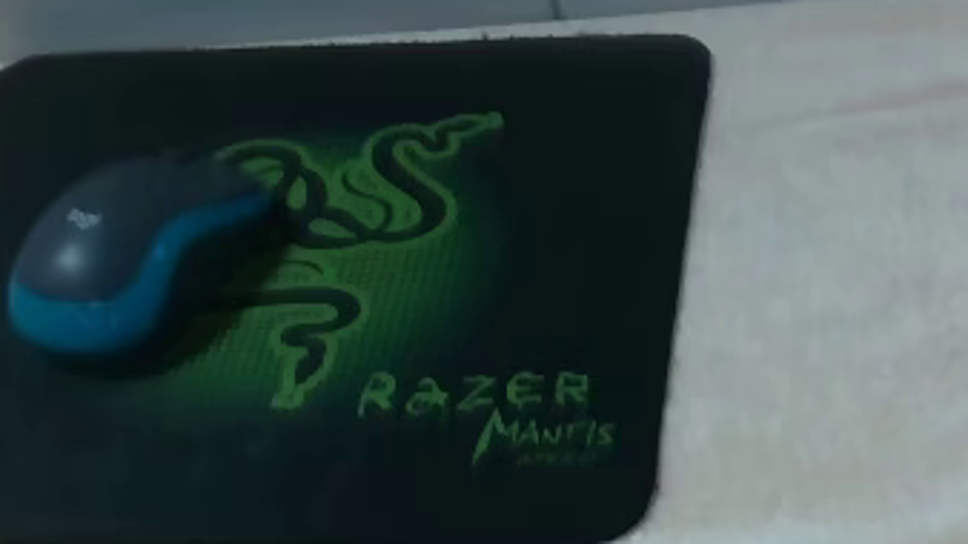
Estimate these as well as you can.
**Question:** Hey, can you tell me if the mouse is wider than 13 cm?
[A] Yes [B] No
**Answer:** [B]

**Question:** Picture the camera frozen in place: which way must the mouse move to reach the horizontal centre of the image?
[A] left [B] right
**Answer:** [B]

